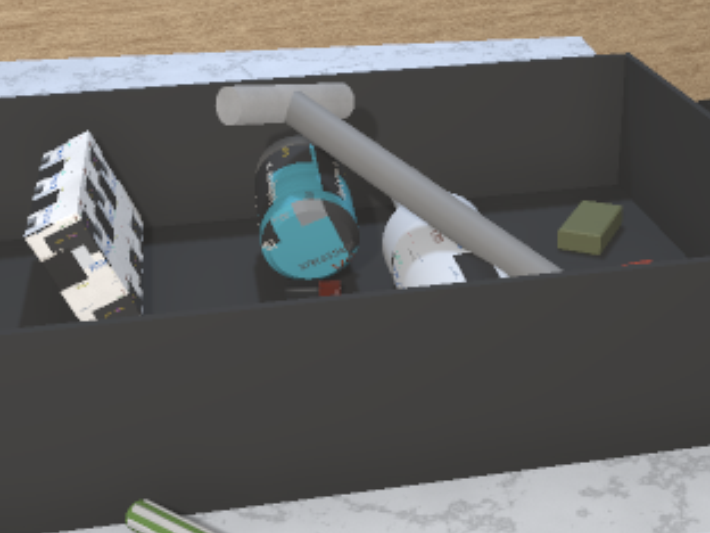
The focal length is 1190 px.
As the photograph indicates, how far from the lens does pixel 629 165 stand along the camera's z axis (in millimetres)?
1011

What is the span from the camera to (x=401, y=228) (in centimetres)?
81.9

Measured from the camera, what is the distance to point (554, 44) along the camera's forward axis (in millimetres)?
1480

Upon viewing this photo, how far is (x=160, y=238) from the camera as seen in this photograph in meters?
0.976

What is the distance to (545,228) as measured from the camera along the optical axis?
3.161 feet

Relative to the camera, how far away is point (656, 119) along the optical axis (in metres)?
0.940

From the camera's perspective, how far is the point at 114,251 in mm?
834
